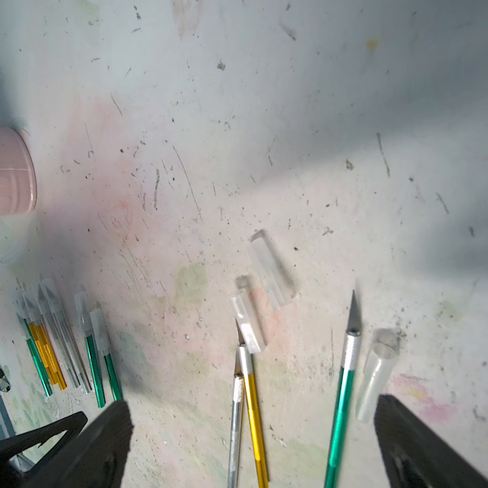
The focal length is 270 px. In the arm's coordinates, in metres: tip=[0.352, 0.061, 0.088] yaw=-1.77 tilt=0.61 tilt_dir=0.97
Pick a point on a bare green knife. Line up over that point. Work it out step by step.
Bare green knife: at (343, 380)
Going straight down, the gripper lands at: (321, 317)
Offset right in the image ≈ 0.015 m
Offset up in the image ≈ -0.030 m
Image right, in the arm's axes = (cos(yaw), sin(yaw)) = (cos(-1.77), sin(-1.77)) = (-0.198, -0.980)
Image up, in the arm's axes = (-sin(yaw), cos(yaw)) = (0.980, -0.198)
Move = offset right × image right + offset up × image up = 0.015 × (-0.198, -0.980) + (-0.030) × (0.980, -0.198) = (-0.032, -0.009) m
New position = tip + move = (0.352, 0.061) + (-0.032, -0.009) = (0.320, 0.052) m
Distance to move = √((-0.032)² + (-0.009)²) = 0.033 m
Lined up before the move (within 0.02 m)? 0.033 ≥ 0.02, so no
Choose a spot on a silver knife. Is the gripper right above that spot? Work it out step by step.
Silver knife: at (236, 422)
Going straight down, the gripper lands at: (321, 317)
Offset right in the image ≈ -0.061 m
Offset up in the image ≈ -0.098 m
Image right, in the arm's axes = (cos(yaw), sin(yaw)) = (cos(-1.77), sin(-1.77)) = (-0.198, -0.980)
Image up, in the arm's axes = (-sin(yaw), cos(yaw)) = (0.980, -0.198)
Move = offset right × image right + offset up × image up = -0.061 × (-0.198, -0.980) + (-0.098) × (0.980, -0.198) = (-0.084, 0.079) m
New position = tip + move = (0.352, 0.061) + (-0.084, 0.079) = (0.268, 0.140) m
Distance to move = √((-0.084)² + 0.079²) = 0.115 m
Lined up (within 0.02 m)? 0.115 ≥ 0.02, so no
